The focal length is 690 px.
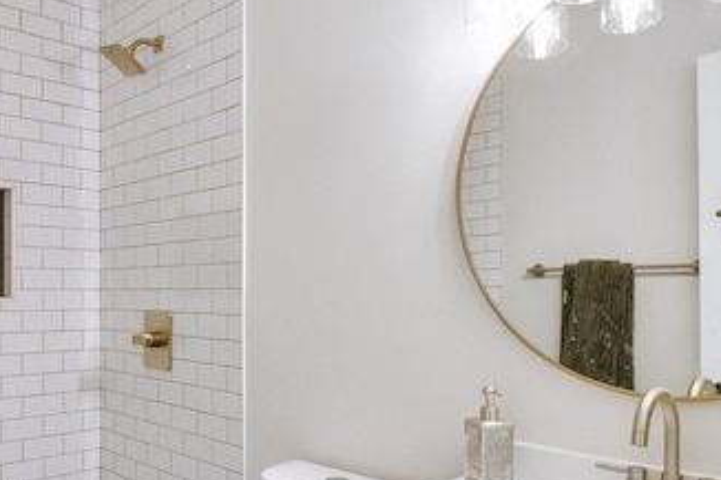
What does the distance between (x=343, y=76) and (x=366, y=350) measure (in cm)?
70

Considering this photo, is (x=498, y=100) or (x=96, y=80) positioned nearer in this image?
(x=498, y=100)

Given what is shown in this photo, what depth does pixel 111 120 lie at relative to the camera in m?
2.67

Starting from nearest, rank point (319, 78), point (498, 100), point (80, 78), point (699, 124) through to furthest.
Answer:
1. point (699, 124)
2. point (498, 100)
3. point (319, 78)
4. point (80, 78)

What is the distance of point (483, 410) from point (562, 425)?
0.52 feet

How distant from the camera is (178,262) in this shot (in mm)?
2282

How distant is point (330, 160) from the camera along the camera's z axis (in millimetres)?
1861

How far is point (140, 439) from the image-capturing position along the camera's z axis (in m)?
2.39

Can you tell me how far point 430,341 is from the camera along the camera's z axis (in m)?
1.60

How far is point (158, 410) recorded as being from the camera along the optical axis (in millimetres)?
2321

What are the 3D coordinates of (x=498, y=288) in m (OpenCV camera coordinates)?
(0.28, 0.11, 1.48)

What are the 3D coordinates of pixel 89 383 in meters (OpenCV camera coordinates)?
(-1.07, 0.56, 2.59)

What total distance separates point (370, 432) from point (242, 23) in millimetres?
1270

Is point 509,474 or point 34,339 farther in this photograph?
point 34,339

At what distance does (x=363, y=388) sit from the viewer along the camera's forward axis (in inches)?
67.7

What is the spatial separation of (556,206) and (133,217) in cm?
161

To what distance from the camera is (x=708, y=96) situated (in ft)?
4.18

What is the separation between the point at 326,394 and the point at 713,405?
35.9 inches

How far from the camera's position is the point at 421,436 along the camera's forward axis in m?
1.59

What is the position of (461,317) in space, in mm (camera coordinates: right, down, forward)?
(216, 175, 1553)

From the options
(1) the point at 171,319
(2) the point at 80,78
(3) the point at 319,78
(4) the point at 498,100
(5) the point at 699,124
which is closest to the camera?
(5) the point at 699,124

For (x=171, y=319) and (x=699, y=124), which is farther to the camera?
(x=171, y=319)

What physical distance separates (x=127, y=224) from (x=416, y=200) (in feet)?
4.32
